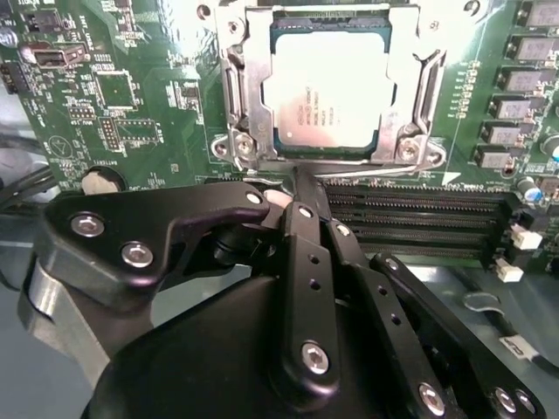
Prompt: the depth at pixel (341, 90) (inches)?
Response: 5.2 inches

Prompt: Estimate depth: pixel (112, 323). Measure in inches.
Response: 2.5 inches

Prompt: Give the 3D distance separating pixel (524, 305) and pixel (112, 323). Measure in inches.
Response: 7.1 inches

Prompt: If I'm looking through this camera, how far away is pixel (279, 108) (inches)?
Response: 5.5 inches

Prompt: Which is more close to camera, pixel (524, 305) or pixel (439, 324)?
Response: Pixel (439, 324)

